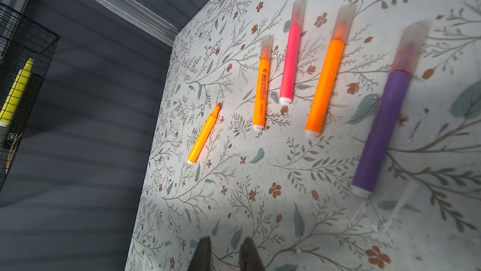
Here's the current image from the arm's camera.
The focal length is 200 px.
Q: A person facing the same way as the camera: which side of the translucent pen cap seen at [414, 42] is the uncapped orange pen seen at [204, 138] on for them, left or right?
A: left
Q: A card covers exactly one half of the image, right or left. Which half must it be if the translucent pen cap seen at [414, 42] is showing?
A: left
Q: Reading the picture downward from its upper edge, which comes last, the translucent pen cap seen at [414, 42] or the uncapped orange pen seen at [204, 138]?
A: the uncapped orange pen
Q: If both were the same real size, which would look bigger in the photo: the translucent pen cap seen at [414, 42] or the uncapped orange pen seen at [204, 138]?
A: the translucent pen cap
